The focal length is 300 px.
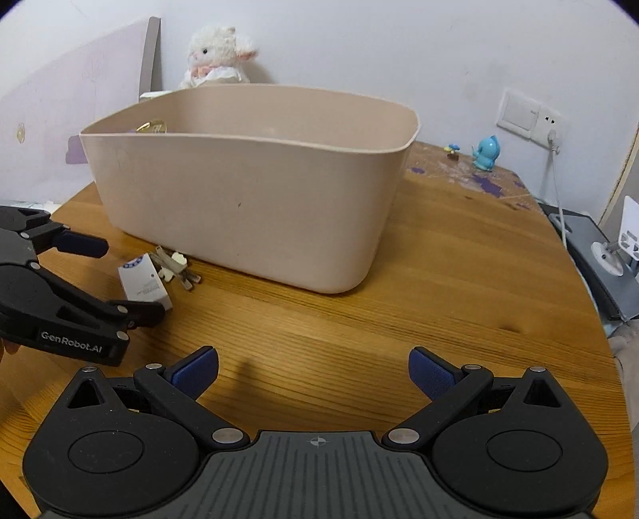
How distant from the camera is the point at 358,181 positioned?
144 mm

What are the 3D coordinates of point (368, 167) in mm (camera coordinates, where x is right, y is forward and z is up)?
(24, 138, 56)

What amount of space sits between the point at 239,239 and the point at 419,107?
500mm

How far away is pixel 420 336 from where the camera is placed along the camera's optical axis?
0.20 m

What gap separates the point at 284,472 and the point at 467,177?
0.50m

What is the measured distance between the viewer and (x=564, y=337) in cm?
20.4

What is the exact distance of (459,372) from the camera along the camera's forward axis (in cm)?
9.1

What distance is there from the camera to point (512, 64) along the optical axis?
366 millimetres

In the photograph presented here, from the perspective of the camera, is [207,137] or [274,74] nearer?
[207,137]

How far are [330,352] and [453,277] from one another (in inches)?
5.38

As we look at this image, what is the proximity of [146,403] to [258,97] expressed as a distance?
0.34 meters

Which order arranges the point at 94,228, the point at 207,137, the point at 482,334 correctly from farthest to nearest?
the point at 94,228 > the point at 482,334 > the point at 207,137

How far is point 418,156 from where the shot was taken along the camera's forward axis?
0.46 m

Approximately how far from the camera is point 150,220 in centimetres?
21.0

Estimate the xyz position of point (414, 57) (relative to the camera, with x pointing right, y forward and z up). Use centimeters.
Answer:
(17.9, 42.2, 41.7)

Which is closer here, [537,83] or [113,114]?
[113,114]

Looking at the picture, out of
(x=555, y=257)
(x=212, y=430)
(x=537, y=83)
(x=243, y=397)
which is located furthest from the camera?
(x=537, y=83)

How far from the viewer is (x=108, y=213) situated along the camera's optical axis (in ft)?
0.78

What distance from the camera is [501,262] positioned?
27.2 centimetres

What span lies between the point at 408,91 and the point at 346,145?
1.015 feet

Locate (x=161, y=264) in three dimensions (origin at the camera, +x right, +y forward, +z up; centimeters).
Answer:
(-13.1, 22.4, 1.3)

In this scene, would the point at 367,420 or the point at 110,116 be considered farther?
the point at 110,116

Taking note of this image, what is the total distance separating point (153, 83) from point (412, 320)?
2.567ft
